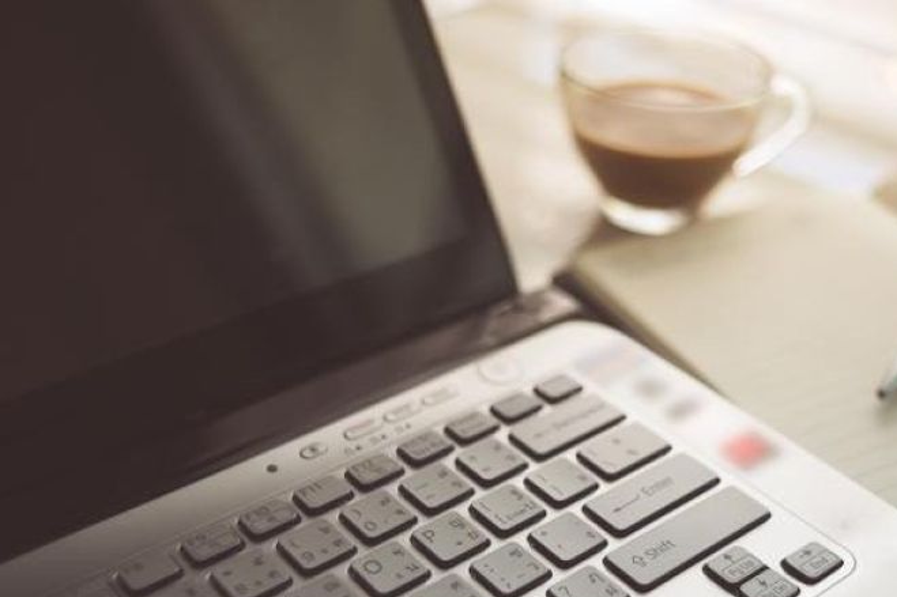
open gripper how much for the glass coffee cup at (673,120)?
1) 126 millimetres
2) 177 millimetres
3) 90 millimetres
3)
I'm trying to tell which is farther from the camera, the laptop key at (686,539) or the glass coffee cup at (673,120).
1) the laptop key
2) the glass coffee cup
2)
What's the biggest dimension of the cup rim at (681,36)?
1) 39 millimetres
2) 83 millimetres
2)
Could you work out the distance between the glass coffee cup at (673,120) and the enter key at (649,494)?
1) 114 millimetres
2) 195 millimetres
2)
